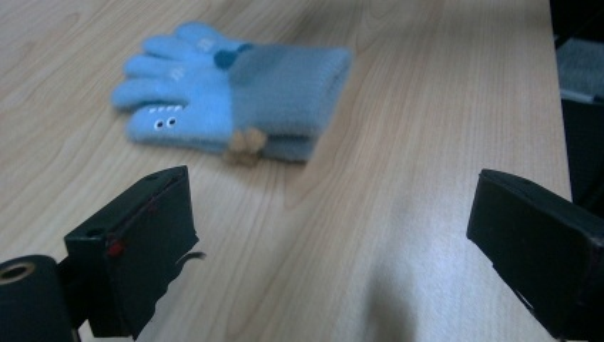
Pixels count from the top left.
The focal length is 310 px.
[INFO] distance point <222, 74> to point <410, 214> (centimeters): 12
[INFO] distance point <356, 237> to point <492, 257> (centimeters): 6
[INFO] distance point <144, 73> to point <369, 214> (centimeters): 15
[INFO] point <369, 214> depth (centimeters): 14
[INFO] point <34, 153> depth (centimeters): 16
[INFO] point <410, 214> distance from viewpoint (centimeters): 14
